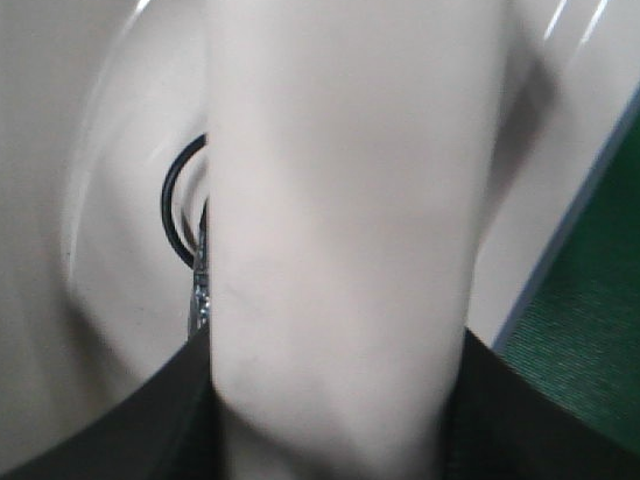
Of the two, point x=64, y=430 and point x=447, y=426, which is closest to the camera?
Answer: Point x=447, y=426.
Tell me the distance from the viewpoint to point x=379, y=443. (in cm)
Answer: Around 9.3 cm.
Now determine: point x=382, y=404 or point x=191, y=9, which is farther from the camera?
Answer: Point x=191, y=9.
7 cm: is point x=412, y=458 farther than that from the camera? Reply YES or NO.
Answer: YES.
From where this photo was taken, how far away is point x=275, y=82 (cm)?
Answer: Around 7.9 cm.
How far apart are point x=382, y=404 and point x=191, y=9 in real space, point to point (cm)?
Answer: Around 15.2 cm.
